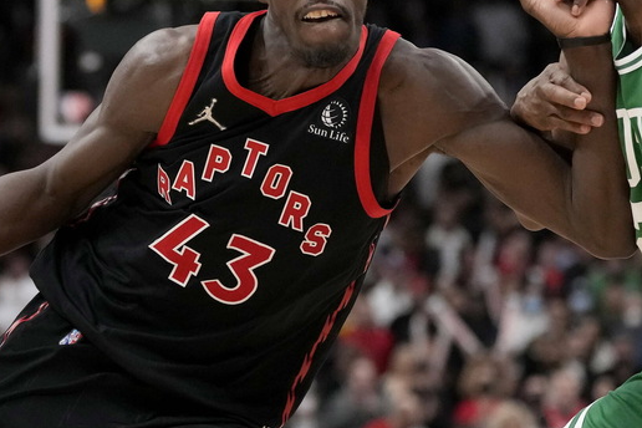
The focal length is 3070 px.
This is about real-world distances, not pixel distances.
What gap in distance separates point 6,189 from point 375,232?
3.63 ft

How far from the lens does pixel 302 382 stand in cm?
882

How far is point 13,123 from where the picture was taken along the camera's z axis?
27529 millimetres

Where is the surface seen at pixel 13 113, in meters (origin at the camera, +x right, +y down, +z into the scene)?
(-2.83, -0.92, 28.25)

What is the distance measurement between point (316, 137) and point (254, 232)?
1.01 ft

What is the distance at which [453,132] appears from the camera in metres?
8.54

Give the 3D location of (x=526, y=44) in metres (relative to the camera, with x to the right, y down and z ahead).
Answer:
(2.11, -1.74, 31.38)

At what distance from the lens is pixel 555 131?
844cm

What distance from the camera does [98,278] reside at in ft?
28.4

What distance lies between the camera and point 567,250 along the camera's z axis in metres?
24.9

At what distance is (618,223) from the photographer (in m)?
8.21

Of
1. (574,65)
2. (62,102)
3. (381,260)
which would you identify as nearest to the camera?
(574,65)

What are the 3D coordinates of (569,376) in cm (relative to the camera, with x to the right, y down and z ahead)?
(165, 108, 2041)

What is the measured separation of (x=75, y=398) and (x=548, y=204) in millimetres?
1401

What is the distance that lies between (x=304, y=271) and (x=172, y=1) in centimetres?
1089

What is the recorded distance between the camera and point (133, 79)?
336 inches

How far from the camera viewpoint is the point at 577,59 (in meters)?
8.15

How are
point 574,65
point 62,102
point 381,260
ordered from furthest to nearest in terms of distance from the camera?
point 381,260, point 62,102, point 574,65

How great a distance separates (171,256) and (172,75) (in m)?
0.52

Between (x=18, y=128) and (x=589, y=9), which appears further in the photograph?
(x=18, y=128)

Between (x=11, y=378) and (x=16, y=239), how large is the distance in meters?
0.60

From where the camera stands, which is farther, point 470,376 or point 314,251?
point 470,376

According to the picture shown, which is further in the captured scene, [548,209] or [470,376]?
[470,376]
